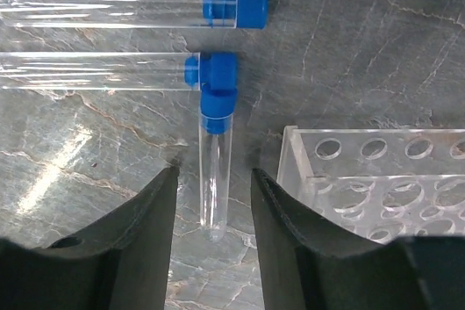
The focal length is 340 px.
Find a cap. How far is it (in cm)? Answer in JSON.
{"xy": [216, 70], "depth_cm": 11.2}
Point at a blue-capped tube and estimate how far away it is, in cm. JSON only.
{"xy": [17, 4], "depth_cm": 10.9}
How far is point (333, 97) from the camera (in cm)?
13.2
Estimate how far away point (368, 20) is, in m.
0.11
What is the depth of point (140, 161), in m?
0.15
